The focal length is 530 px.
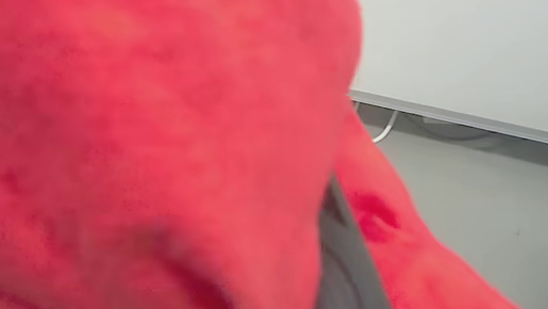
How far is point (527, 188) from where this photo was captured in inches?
29.68

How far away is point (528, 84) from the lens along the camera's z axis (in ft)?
2.225

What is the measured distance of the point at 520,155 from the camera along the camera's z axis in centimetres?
80.0

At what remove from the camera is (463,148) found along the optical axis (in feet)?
2.662

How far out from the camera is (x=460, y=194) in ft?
2.452

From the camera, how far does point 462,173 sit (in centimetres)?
77.6

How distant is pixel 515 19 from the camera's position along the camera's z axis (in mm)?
625

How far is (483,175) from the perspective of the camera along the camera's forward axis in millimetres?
773

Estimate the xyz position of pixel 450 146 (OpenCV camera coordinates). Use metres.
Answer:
(0.279, -0.013, 0.815)

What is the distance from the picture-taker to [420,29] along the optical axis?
0.679m

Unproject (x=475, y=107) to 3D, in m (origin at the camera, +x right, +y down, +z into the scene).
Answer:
(0.287, -0.068, 0.732)
